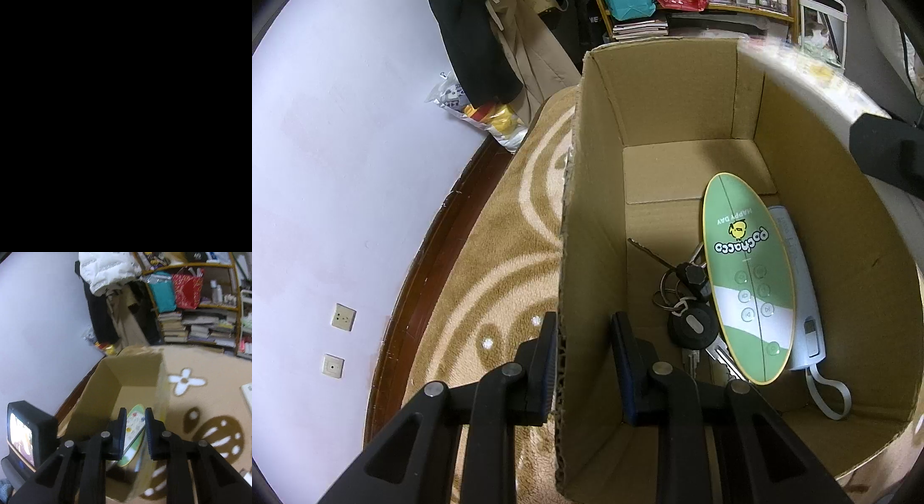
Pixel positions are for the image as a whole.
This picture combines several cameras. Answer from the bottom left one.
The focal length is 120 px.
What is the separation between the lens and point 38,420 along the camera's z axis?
86 mm

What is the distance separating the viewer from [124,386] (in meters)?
0.347

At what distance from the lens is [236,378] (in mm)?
211

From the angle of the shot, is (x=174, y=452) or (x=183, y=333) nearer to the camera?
(x=174, y=452)

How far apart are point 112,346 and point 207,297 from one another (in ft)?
3.151

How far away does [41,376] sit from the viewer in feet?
2.908

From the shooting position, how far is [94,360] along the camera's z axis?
1.265m

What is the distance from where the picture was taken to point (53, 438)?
8.8 cm

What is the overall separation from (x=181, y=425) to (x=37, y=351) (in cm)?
111.4

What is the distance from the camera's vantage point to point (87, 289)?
2.399 ft

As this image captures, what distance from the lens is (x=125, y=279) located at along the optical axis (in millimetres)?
530

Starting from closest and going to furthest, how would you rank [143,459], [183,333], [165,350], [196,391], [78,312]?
[143,459] → [196,391] → [165,350] → [183,333] → [78,312]

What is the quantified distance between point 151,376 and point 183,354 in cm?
17.5

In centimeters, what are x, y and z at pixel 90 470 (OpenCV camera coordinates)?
(-1.9, 4.6, 4.5)

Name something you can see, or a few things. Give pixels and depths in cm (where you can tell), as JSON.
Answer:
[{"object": "small white trolley", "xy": [251, 323]}, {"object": "tan carpet", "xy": [221, 376], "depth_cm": 24.0}, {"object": "red bag", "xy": [189, 291], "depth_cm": 54.0}, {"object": "wooden bookshelf", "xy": [213, 308], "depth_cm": 59.8}, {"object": "teal bag", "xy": [161, 294], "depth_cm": 67.6}, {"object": "white puffer jacket", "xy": [108, 269]}]

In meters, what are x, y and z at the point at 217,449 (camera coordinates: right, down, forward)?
(0.169, 0.135, 0.144)

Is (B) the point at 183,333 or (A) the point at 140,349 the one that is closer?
(A) the point at 140,349

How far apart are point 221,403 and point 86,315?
1.223 m
